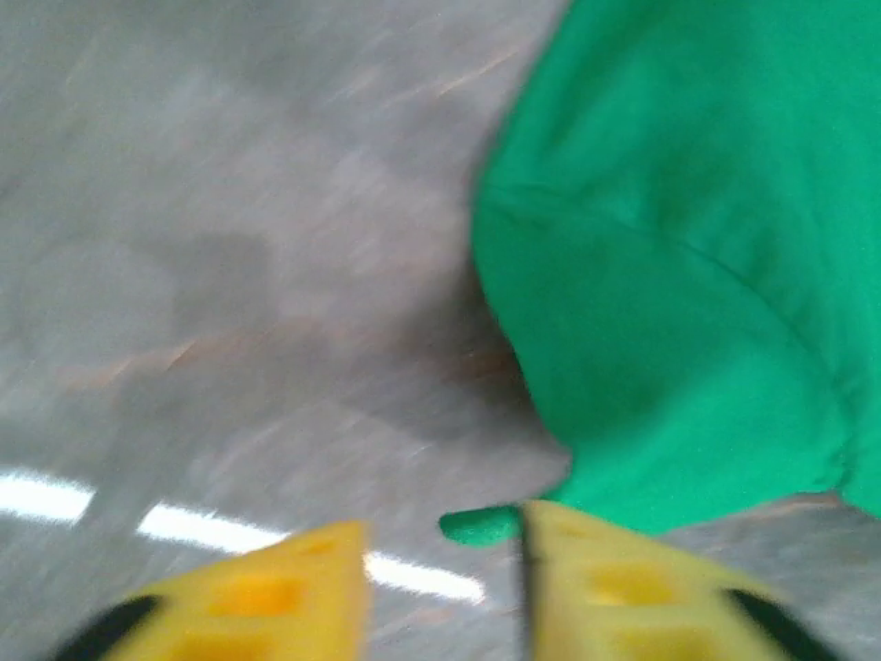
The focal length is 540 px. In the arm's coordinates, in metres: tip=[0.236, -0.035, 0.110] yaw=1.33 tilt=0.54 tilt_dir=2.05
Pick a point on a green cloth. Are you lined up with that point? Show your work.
Green cloth: at (677, 214)
Where the gripper would land: (324, 407)
Gap right in the picture: about 0.135 m
Gap up in the picture: about 0.067 m
Picture right, in the arm's axes = (cos(yaw), sin(yaw)) = (cos(1.33), sin(1.33)) = (0.238, 0.971)
Picture up, in the arm's axes = (-sin(yaw), cos(yaw)) = (-0.971, 0.238)
Move = gap right * picture right + gap up * picture up = 0.135 * (0.238, 0.971) + 0.067 * (-0.971, 0.238) = (-0.033, 0.147) m
Target = tip + move = (0.236, -0.035) + (-0.033, 0.147) = (0.203, 0.112) m
Distance to move = sqrt((-0.033)^2 + 0.147^2) = 0.151 m
Lined up (within 0.02 m)? 0.151 >= 0.02, so no
